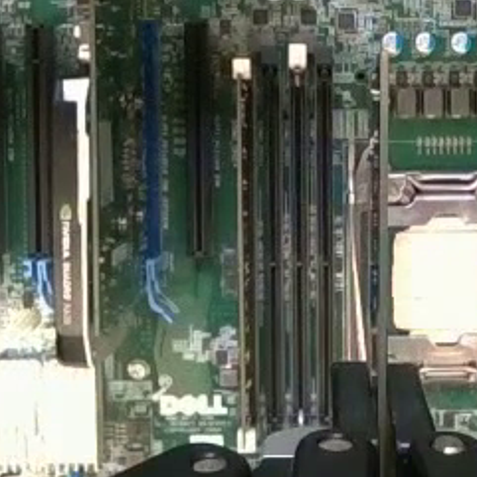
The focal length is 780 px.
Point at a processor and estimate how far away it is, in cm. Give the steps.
Pixel: (446, 268)
Opposite edges: (447, 224), (447, 341)
Size in the image = 341 − 224 = 117 px
Real size ≈ 4.6 cm
Depth = focal length × real size ÷ size in the image = 780 × 4.6 ÷ 117 = 30.7 cm
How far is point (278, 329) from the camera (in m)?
0.303
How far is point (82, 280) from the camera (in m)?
0.236
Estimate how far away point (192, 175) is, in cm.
30.2
